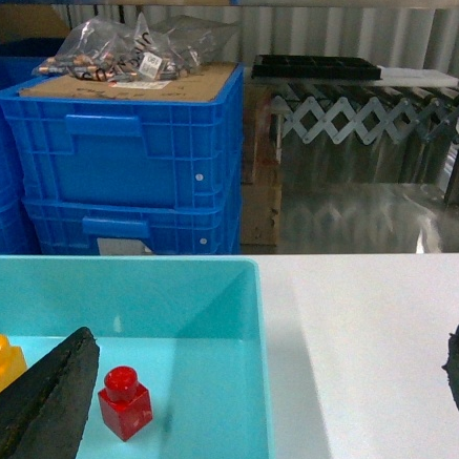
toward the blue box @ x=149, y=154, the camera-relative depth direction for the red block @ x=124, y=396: farther
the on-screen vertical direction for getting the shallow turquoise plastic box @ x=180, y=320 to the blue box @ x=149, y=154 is up
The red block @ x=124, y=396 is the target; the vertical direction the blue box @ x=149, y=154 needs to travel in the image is down.
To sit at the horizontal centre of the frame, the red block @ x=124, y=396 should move right.
